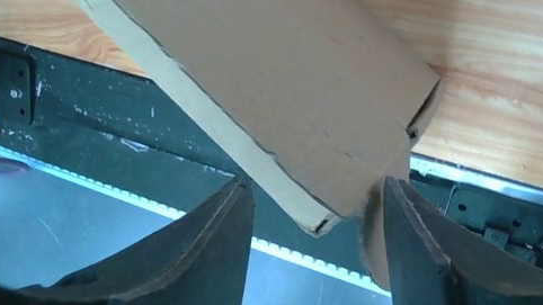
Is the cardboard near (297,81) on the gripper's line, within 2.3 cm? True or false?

True

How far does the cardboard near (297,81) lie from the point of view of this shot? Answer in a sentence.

The depth is 16.4 cm.

